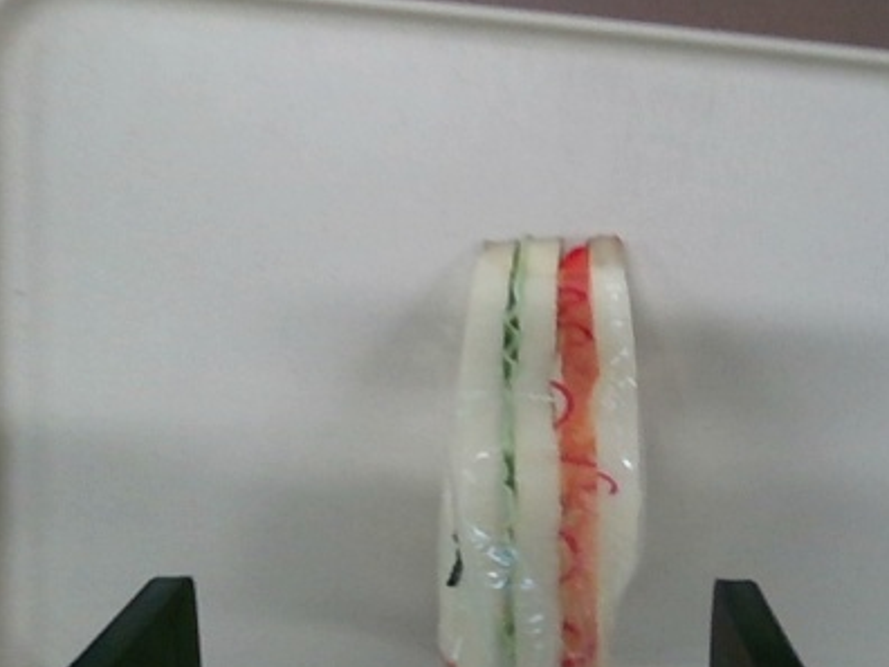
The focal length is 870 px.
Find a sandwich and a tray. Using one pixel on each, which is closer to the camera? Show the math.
Sandwich: pixel (542, 515), depth ~ 24.0 cm
Tray: pixel (209, 279), depth ~ 28.6 cm
Comparison: 24.0 < 28.6
Answer: sandwich
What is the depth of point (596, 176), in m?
0.282
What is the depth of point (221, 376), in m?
0.292
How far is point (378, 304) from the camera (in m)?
0.289
